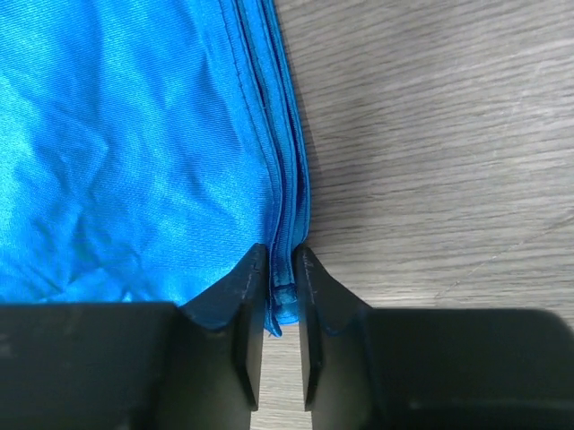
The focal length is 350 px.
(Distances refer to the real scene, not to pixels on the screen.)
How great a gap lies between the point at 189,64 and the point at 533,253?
0.462 feet

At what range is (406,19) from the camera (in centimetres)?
10.2

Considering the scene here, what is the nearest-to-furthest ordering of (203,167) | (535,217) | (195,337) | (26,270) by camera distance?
(195,337) < (535,217) < (203,167) < (26,270)

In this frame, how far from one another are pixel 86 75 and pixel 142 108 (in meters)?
0.025

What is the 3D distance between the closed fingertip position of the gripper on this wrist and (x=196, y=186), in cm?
4.7

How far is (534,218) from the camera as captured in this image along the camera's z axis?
11.9cm

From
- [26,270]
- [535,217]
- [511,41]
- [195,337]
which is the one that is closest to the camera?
[195,337]

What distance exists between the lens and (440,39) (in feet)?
0.335

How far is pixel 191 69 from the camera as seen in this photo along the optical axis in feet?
0.413

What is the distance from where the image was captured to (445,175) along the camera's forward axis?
12.0 cm

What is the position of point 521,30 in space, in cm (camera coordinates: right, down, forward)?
(6.5, -5.1, 9.6)

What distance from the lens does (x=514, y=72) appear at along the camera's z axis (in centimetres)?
10.1

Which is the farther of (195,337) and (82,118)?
(82,118)

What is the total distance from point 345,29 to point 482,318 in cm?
9.9

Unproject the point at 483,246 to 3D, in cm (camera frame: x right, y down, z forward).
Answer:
(7.2, 1.2, 12.9)

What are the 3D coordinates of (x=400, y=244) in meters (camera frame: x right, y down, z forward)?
(0.044, 0.012, 0.138)

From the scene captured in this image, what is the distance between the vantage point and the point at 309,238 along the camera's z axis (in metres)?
0.148

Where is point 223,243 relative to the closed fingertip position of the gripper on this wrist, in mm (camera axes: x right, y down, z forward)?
(-26, -5, 9)

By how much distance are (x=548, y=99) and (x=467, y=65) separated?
2.5 centimetres

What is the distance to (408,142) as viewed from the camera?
0.118 meters

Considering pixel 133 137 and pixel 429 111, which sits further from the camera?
pixel 133 137

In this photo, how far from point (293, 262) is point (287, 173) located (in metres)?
0.038

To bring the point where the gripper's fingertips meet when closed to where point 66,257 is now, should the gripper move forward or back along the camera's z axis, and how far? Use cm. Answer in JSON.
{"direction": "forward", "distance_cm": 4.3}

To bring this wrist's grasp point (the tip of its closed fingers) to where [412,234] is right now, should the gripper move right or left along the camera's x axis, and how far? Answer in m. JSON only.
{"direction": "right", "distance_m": 0.050}

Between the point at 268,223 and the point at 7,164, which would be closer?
the point at 268,223

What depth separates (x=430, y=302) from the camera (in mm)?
147

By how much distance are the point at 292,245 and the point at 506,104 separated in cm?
8.9
